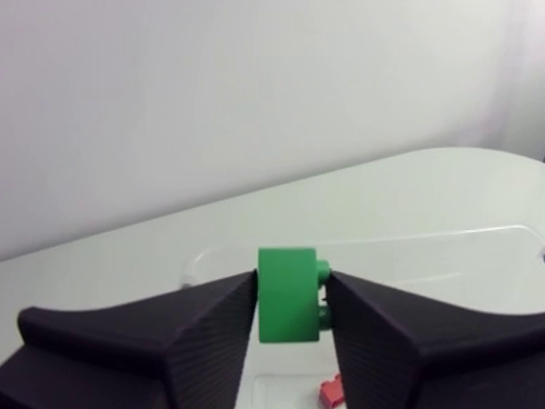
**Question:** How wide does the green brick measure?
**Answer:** 2.0cm.

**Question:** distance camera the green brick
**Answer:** 9.5cm.

